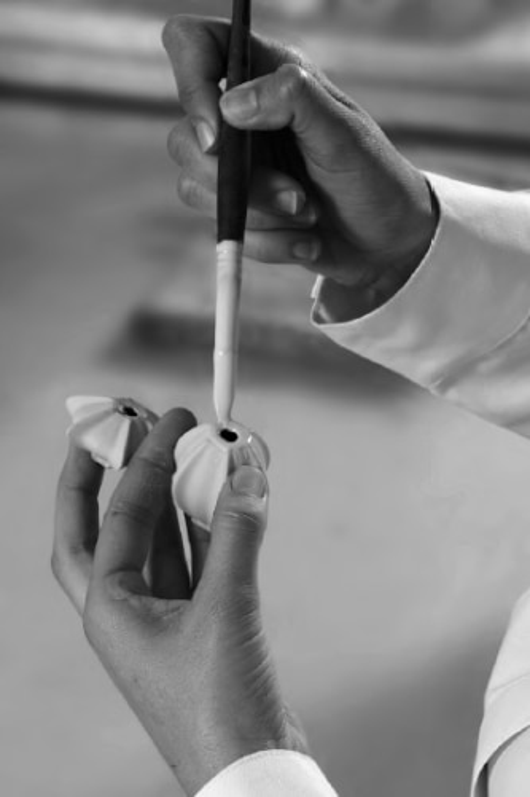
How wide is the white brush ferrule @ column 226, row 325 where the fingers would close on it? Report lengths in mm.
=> 9 mm, roughly.
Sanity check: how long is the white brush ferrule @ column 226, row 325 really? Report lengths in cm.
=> That's around 7.1 cm.
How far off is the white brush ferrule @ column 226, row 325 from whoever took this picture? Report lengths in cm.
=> The depth is 73.7 cm.
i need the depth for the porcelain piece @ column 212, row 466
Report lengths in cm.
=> 71.4 cm.
